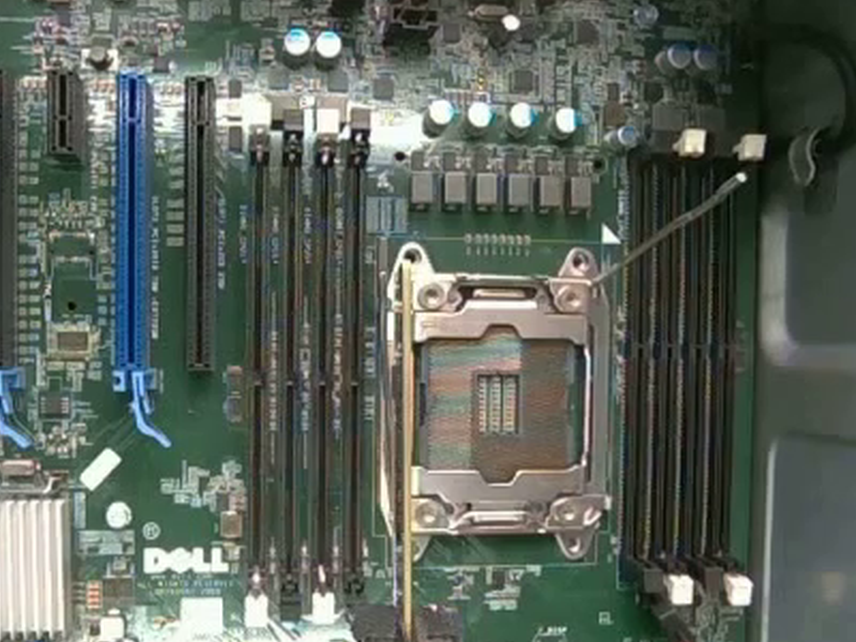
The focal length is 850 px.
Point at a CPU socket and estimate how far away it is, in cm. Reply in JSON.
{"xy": [510, 452], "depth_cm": 27.6}
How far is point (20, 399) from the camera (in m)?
0.262
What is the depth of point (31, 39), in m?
0.259
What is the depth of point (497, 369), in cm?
27.5
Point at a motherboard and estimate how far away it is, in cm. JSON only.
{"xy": [281, 356], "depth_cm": 26.7}
